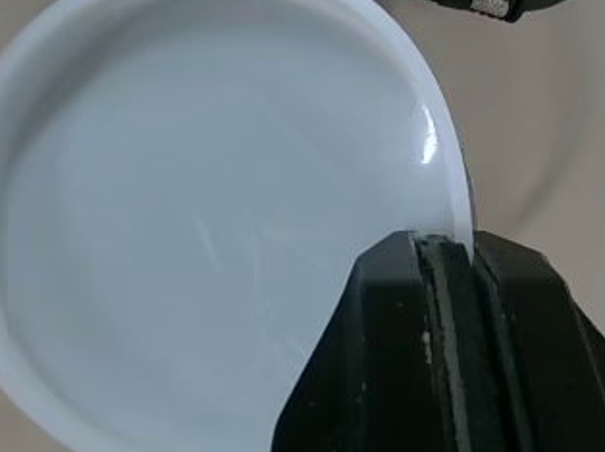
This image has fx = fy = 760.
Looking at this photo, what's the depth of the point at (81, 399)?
103 mm
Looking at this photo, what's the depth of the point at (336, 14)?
96 mm
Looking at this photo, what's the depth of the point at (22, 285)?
105 mm
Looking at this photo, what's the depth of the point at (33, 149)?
104 mm
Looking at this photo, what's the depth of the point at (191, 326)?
108 mm
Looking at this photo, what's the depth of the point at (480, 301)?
73 mm
